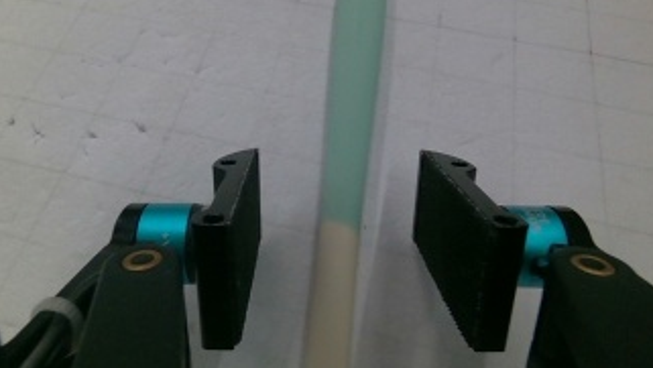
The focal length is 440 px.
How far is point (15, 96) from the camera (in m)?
0.132
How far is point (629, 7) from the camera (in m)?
0.151
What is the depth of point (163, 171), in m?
0.120
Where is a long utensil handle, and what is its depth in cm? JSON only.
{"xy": [352, 104], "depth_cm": 12.9}
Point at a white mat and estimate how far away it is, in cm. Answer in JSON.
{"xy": [49, 53], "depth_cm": 14.0}
